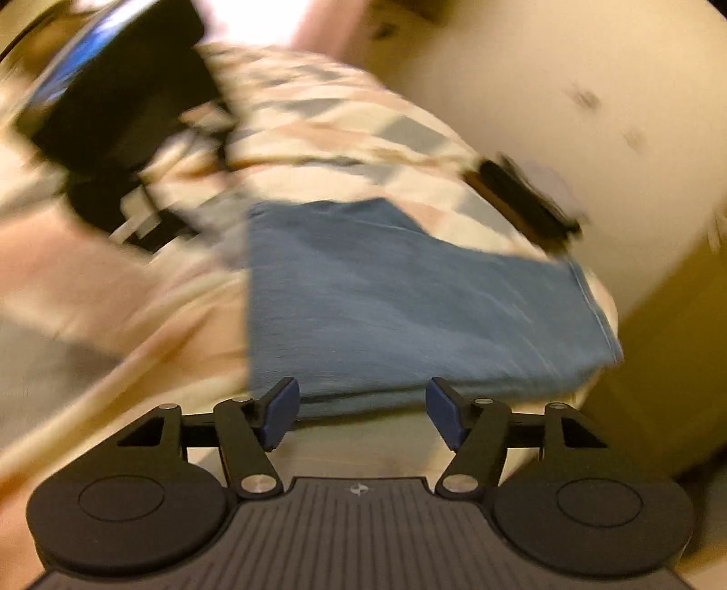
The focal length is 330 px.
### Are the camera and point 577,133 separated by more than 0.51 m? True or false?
true

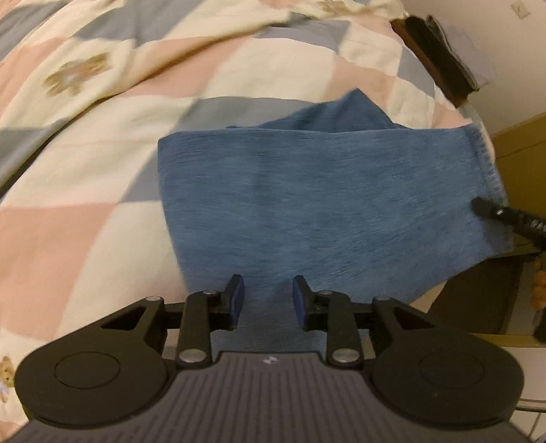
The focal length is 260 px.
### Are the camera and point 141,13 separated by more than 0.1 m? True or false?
true

